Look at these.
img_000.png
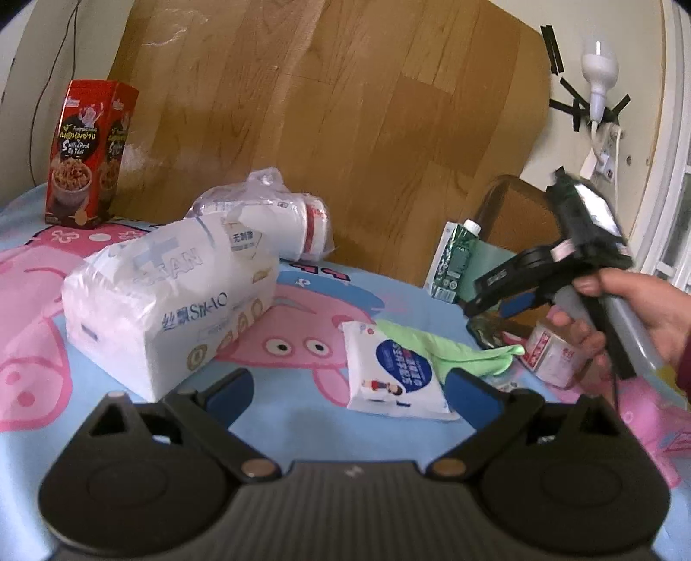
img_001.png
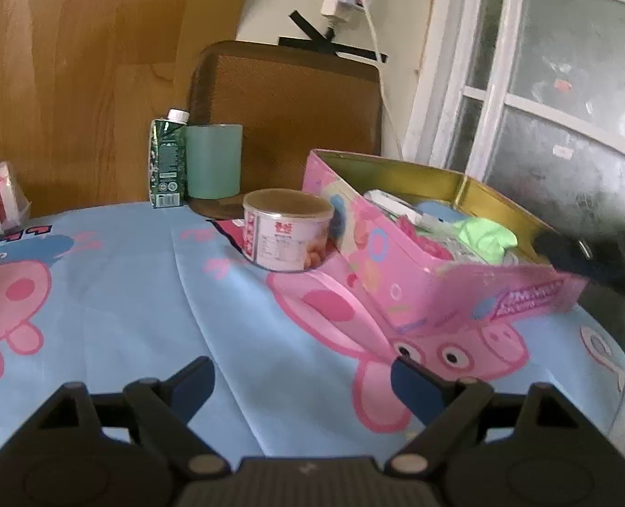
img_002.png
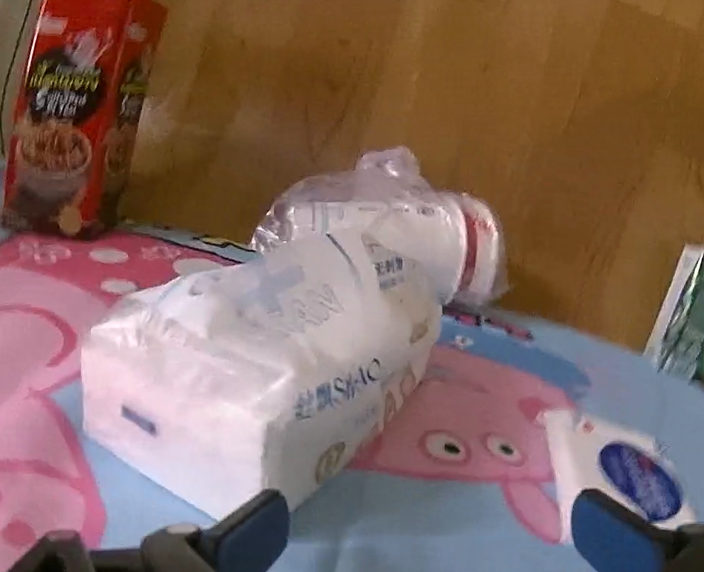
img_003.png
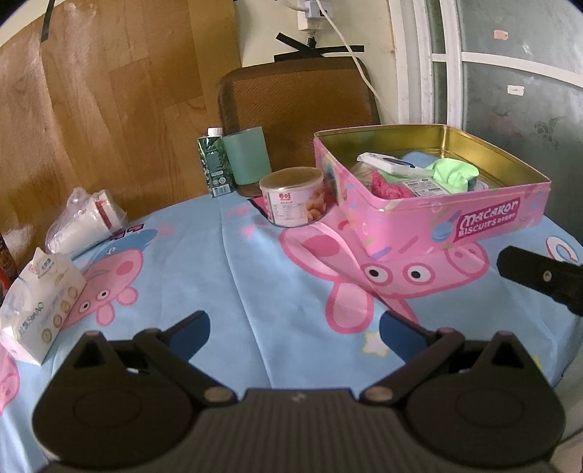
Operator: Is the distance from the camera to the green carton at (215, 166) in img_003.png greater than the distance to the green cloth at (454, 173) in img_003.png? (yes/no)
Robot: Yes
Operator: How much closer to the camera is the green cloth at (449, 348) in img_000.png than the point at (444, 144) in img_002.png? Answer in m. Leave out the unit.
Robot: 0.201
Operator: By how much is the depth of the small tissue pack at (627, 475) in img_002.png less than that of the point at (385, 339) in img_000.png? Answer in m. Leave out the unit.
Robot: 0.044
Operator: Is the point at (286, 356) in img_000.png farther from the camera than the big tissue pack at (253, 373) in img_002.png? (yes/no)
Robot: Yes
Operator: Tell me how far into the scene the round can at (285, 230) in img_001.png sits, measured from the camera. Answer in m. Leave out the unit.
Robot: 0.287
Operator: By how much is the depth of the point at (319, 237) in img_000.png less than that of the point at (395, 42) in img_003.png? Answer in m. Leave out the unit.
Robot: 0.124
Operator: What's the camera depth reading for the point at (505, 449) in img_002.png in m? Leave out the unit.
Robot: 0.241
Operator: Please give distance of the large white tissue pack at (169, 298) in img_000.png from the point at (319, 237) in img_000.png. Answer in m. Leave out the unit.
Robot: 0.267
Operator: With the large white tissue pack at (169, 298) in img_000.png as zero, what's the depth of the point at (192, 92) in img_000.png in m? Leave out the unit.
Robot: 0.241
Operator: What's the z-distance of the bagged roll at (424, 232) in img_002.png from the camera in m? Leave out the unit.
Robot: 0.388
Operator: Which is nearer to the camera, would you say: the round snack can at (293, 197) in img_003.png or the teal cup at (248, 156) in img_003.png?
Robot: round snack can
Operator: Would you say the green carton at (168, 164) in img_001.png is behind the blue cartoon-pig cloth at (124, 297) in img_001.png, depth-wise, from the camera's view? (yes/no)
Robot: Yes
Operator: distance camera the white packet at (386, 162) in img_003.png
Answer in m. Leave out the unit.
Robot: 0.354
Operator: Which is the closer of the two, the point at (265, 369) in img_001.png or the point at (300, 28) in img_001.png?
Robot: point at (265, 369) in img_001.png
